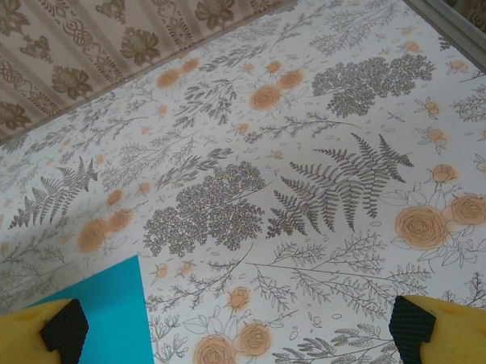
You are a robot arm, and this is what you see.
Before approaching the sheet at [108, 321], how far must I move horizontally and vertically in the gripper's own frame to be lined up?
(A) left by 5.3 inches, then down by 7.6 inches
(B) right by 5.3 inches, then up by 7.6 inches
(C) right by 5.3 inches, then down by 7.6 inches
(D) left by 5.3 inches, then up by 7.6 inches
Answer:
A
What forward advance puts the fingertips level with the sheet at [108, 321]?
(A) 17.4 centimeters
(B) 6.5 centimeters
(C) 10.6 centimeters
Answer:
A
